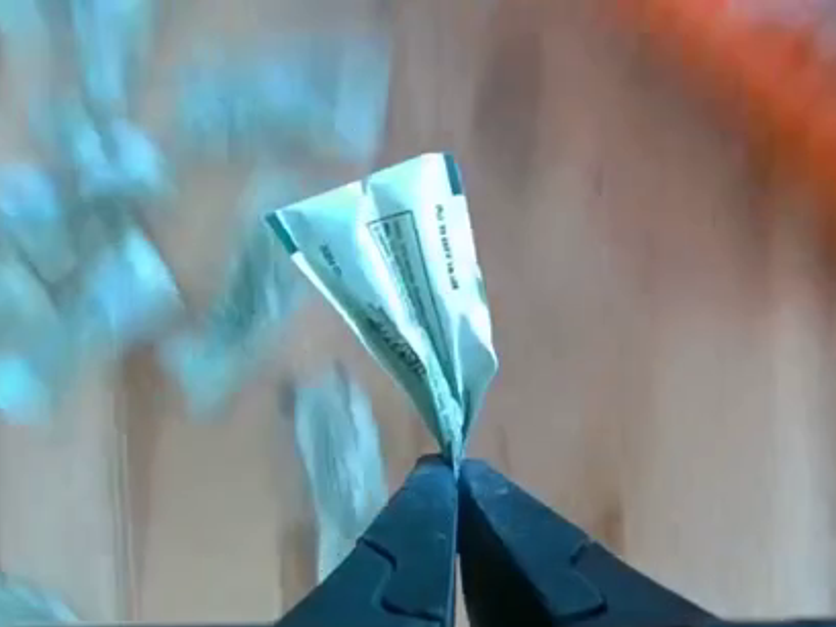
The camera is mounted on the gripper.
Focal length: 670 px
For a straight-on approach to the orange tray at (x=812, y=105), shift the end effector 82 millimetres right and 59 millimetres up.
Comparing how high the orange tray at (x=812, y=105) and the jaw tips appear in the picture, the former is higher.
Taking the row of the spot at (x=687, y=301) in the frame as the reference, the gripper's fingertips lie below it.
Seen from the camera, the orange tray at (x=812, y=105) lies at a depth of 147 millimetres.
